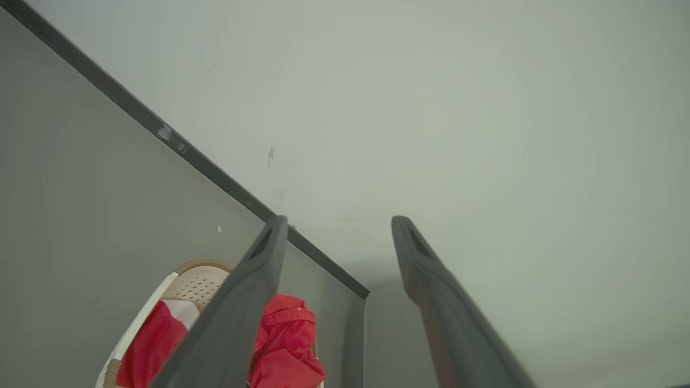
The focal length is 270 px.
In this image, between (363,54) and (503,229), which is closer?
(363,54)

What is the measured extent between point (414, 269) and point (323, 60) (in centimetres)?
49.6

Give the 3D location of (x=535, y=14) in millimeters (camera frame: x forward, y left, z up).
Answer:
(421, -320, 293)

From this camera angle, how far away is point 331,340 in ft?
2.343

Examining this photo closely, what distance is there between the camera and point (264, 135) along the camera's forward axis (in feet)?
1.959

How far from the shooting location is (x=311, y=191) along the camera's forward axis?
0.676 meters

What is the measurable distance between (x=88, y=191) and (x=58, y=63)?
29.9cm

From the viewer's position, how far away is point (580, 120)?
0.508 meters

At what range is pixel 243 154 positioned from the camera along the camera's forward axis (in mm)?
630

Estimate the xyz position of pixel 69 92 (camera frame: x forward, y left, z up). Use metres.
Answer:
(0.490, 0.545, 0.192)

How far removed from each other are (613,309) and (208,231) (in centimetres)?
126.1

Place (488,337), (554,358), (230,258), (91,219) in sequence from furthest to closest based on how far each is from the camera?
(554,358) > (230,258) > (91,219) > (488,337)

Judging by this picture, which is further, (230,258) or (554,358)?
(554,358)

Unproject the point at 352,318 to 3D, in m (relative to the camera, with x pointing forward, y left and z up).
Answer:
(0.822, -0.027, -0.407)

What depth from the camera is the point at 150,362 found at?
35.7cm

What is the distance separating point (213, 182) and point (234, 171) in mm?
66

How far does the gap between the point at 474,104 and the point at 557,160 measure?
0.239 m

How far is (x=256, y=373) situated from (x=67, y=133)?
538 millimetres

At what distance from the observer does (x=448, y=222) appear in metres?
0.692

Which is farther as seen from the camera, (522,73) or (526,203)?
(526,203)

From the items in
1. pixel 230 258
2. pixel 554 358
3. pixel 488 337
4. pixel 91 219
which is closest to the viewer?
pixel 488 337

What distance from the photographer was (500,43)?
45.2 cm

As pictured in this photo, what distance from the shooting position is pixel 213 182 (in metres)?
0.671
